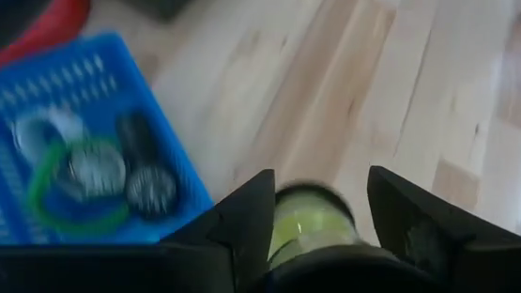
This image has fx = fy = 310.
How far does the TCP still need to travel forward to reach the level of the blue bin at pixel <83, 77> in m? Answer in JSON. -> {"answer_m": 0.119}
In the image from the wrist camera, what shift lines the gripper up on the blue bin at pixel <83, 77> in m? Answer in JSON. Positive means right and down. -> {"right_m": -0.165, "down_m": -0.015}
